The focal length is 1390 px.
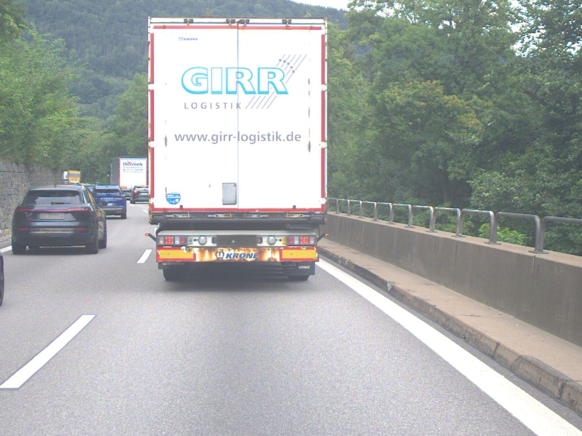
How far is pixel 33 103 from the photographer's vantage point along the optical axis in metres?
49.2

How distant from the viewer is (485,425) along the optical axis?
9.05 metres

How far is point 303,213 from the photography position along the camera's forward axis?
1918 centimetres

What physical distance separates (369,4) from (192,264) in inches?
1625

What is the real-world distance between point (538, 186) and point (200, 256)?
18.4m

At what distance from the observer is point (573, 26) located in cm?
3607

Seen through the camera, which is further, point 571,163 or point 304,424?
point 571,163

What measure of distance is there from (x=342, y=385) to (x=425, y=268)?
39.2ft

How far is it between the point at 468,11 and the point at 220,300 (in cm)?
3766

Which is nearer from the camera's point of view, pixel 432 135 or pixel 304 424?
pixel 304 424

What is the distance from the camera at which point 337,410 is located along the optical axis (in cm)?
966

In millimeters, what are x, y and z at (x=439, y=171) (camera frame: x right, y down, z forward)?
(6647, -2048, 62137)

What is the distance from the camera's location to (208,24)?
62.7ft

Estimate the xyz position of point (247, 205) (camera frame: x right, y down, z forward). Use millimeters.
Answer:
(-606, -166, 19215)

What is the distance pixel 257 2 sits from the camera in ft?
62.7

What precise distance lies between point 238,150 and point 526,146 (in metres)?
21.6

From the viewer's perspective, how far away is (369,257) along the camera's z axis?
28.0 m

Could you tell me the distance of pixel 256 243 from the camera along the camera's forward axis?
64.4 feet

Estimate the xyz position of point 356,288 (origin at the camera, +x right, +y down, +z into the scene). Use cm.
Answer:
(101, 107, 2138)

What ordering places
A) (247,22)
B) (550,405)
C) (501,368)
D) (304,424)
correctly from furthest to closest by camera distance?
(247,22)
(501,368)
(550,405)
(304,424)

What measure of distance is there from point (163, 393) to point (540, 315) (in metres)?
4.98

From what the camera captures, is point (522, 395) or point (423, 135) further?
point (423, 135)

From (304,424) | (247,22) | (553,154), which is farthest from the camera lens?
(553,154)
